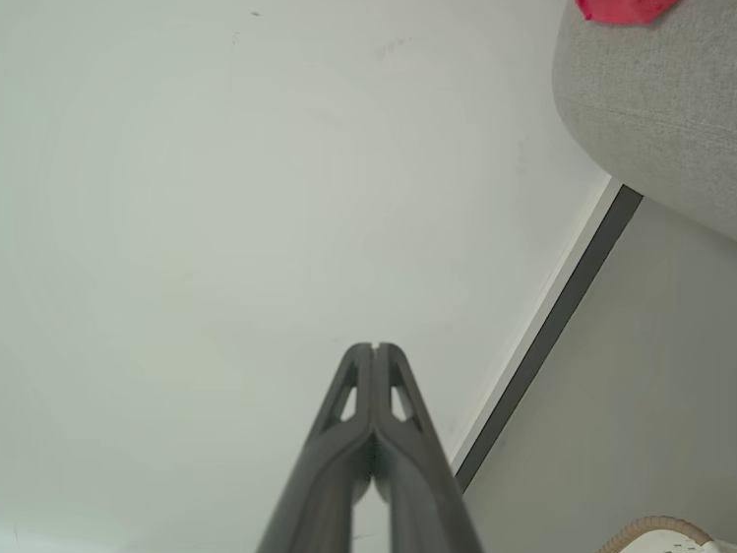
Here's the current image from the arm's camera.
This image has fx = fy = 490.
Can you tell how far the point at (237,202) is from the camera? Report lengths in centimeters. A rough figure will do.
68 cm
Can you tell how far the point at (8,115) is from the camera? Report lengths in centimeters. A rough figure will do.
61 cm
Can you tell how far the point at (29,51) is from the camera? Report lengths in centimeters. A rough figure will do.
58 cm
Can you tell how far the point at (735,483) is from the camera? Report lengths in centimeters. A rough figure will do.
46 cm
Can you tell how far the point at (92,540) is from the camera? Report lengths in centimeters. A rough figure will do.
93 cm
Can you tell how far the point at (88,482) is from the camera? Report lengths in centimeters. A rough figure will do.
86 cm
